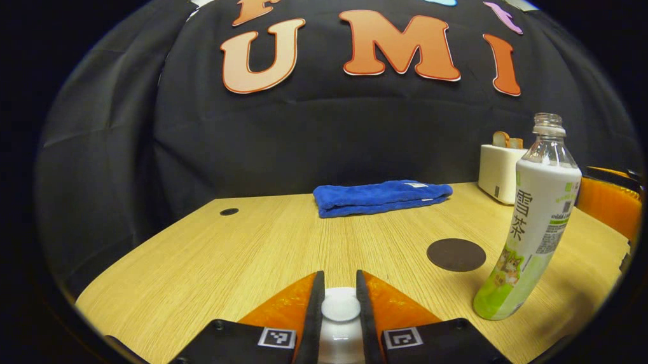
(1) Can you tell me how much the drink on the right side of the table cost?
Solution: No, the price can't be seen.
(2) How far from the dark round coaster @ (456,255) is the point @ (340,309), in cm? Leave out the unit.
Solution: 24.8
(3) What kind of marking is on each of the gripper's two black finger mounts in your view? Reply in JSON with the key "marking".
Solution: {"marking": "black and white square fiducial marker"}
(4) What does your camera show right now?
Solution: A wide-angle view over a gripper with orange fingers shows a light wooden table holding a folded blue towel, a green and white labelled bottle and a white container, with a black cloth backdrop bearing large orange letters behind it.
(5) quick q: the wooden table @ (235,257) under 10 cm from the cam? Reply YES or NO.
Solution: NO
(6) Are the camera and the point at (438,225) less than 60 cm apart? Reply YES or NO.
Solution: YES
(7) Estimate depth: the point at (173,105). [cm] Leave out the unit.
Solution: 59.0
